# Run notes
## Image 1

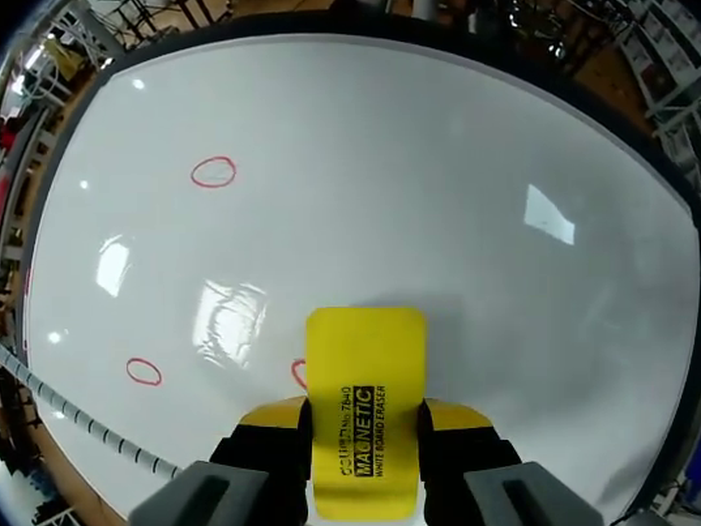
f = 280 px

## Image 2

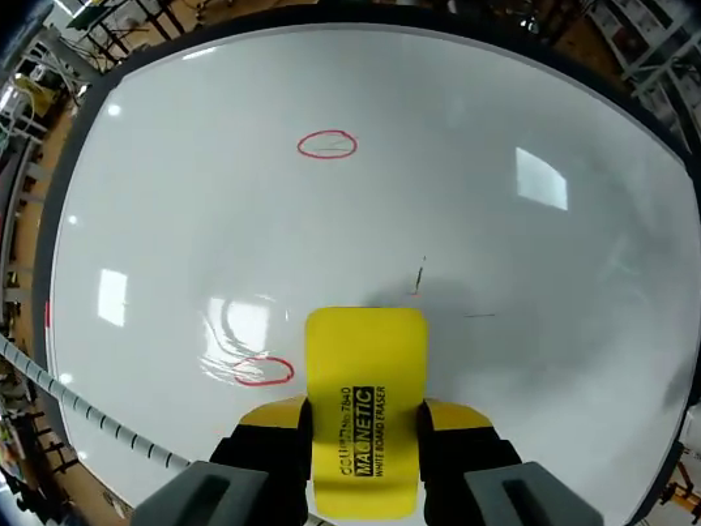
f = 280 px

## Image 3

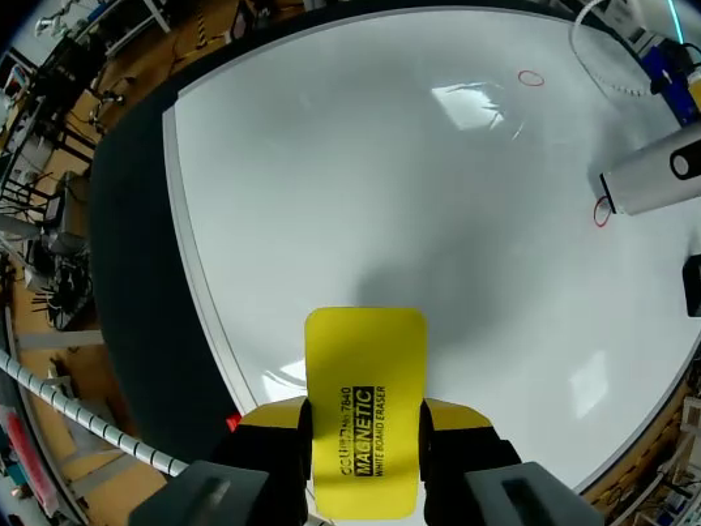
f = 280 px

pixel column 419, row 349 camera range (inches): 4
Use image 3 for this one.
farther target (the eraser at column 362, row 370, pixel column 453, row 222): pixel column 453, row 222
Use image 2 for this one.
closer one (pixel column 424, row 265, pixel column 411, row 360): pixel column 411, row 360
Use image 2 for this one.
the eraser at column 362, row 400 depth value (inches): 3
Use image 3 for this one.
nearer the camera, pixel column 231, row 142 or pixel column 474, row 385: pixel column 474, row 385
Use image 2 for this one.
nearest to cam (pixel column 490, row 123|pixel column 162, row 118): pixel column 490, row 123
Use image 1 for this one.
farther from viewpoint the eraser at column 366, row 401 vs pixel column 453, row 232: pixel column 453, row 232
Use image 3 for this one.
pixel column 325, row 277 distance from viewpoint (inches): 7
